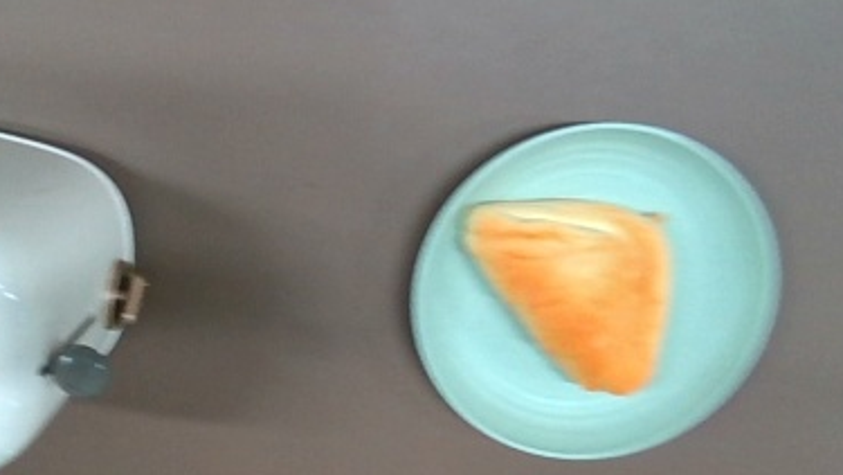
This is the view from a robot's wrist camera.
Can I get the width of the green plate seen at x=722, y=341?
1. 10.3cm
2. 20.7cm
2
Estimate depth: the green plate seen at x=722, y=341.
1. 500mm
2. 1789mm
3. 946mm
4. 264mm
1
